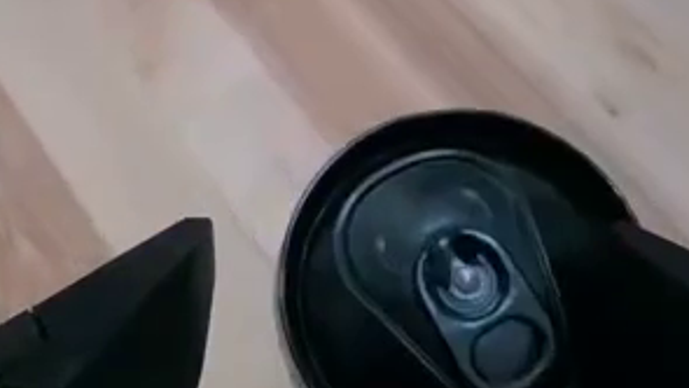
In camera coordinates, the point at (x=538, y=82) has a depth of 29.2 cm.
The point at (x=178, y=258) lies at roughly 9.0 cm from the camera.
The point at (x=157, y=260) sits 9.0 cm from the camera.
From where the picture was taken, the point at (x=482, y=302) is about 10.6 cm away.
Along the camera's viewing axis, the point at (x=110, y=106) is 29.7 cm out.
The actual distance between the point at (x=372, y=363) and the point at (x=538, y=82) is close to 20.8 cm.
The point at (x=559, y=351) lies at roughly 10.5 cm from the camera.
The camera sees the point at (x=372, y=363) at a depth of 10.8 cm.
